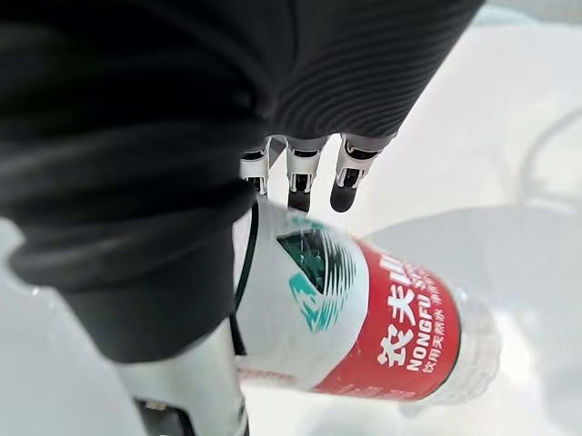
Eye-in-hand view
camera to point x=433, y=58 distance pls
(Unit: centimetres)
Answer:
Estimated at 6.1 centimetres.
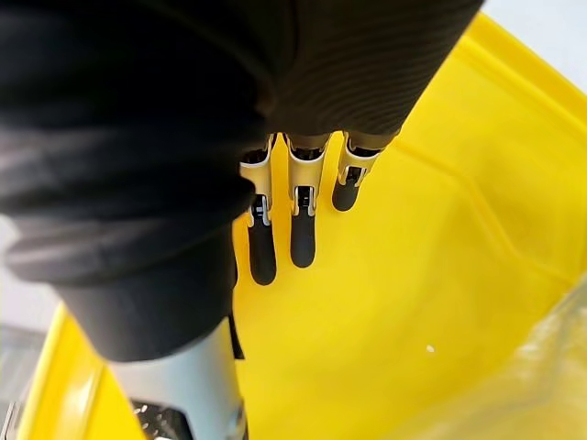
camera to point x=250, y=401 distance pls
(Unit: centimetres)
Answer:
Estimated at 15.8 centimetres.
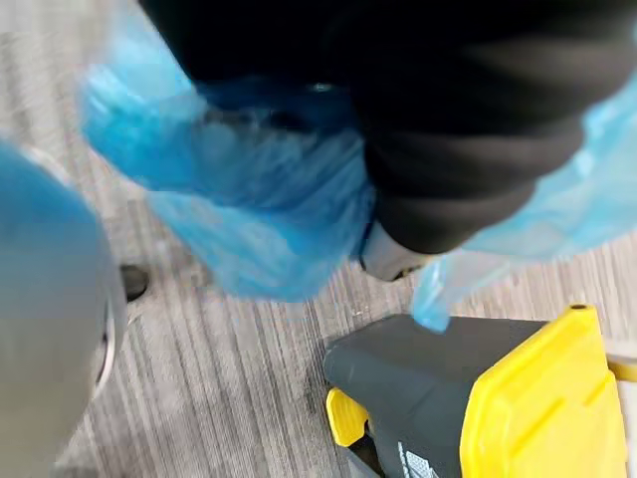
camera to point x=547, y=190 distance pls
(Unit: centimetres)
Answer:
Estimated at 8.5 centimetres.
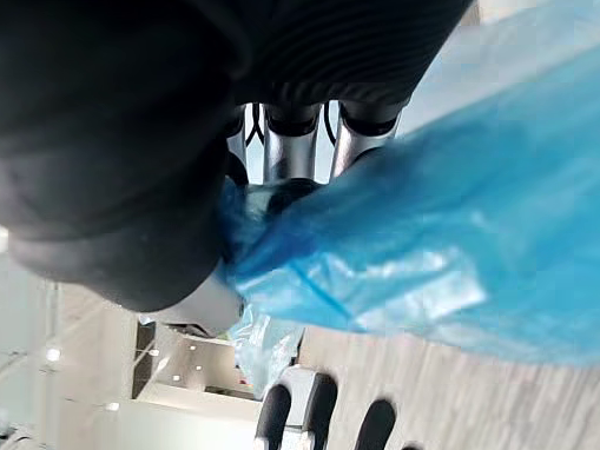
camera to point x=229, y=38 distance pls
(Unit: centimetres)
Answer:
Estimated at 5.7 centimetres.
